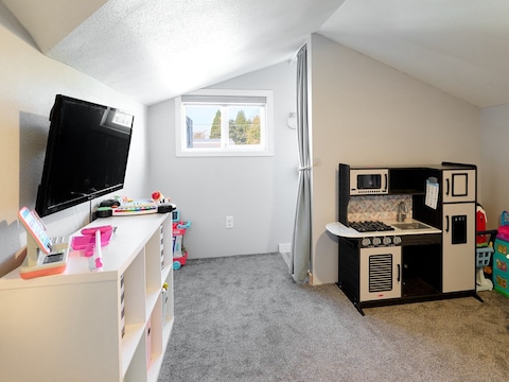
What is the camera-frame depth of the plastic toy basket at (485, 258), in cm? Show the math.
Edge pixels: (483, 246), (483, 268)
Actual size across the line of sight ≈ 20.5 cm
Size in the image = 268 - 246 = 22 px
Focal length ≈ 350 px
Depth = focal length × actual size / size in the image = 350 × 20.5 / 22 = 326.1 cm
